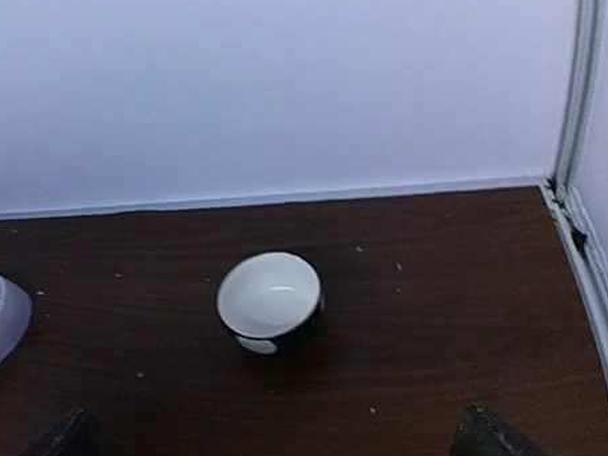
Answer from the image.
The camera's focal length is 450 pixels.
> I'd like the distance from the camera to point [246, 166]. I need it in metres. Tell me briefly.
Approximately 0.667 m.
> I'd like the distance from the camera to point [222, 87]. I need it in metres. Tell me briefly.
Approximately 0.581 m.
> I'd like the distance from the camera to point [28, 278]. I need it in metres. Tell me briefly.
Approximately 0.638 m.
> I'd like the distance from the camera to point [175, 19]. I need it in metres. Tell me briefly.
Approximately 0.517 m.
> I'd like the distance from the camera to point [197, 221]. I need it in metres. Tell me briefly.
Approximately 0.673 m.
> I'd like the distance from the camera to point [44, 368]. I need it in metres. Tell me briefly.
Approximately 0.509 m.
> What's the 3D distance point [222, 87] to point [44, 368] (metres)? Tell me briefly.
Around 0.447 m.
